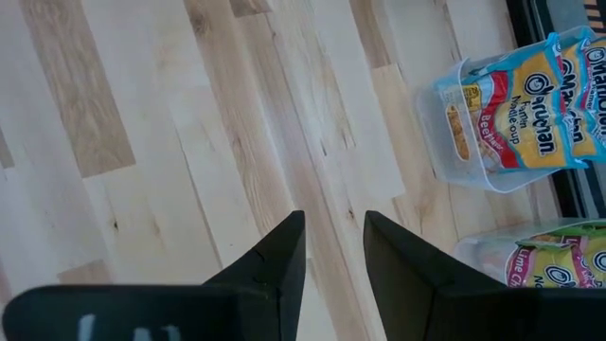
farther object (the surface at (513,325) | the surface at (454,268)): the surface at (454,268)
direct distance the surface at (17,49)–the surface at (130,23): 9cm
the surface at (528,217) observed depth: 42cm
